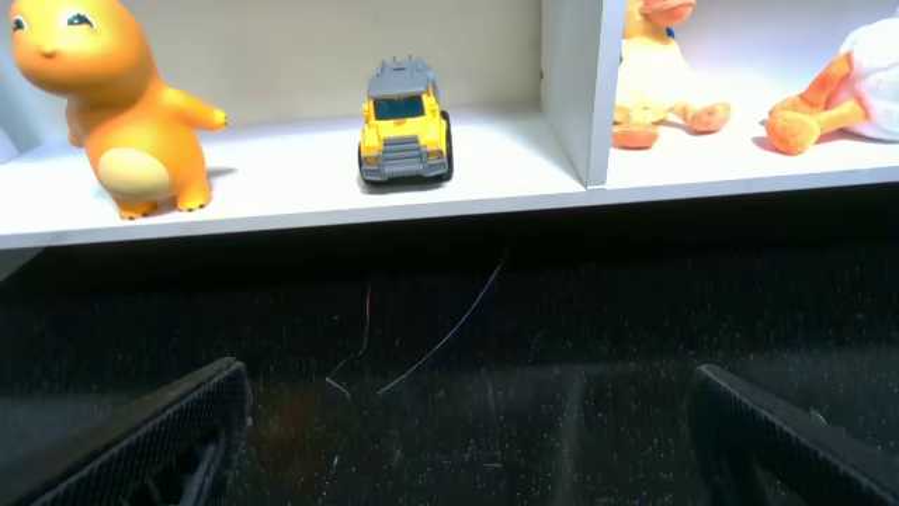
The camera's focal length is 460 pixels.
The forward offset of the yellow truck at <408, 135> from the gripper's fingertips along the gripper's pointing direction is 234mm.
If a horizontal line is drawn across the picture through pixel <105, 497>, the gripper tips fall above it.
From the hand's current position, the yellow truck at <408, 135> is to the left.
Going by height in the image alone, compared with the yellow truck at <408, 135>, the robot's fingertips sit lower.
